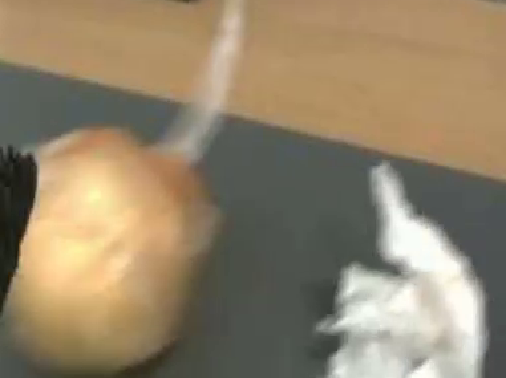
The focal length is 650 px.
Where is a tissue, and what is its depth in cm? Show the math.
Pixel: (397, 349)
Opposite edges: (334, 302), (485, 359)
Apparent span = sqrt((485 - 334)^2 + (359 - 302)^2) = 161 px
Real span: about 5.7 cm
Distance from the camera = focal length * real span / apparent span = 650 * 5.7 / 161 = 23.0 cm
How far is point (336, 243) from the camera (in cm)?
32.0
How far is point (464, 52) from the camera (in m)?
0.479
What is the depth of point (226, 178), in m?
0.356
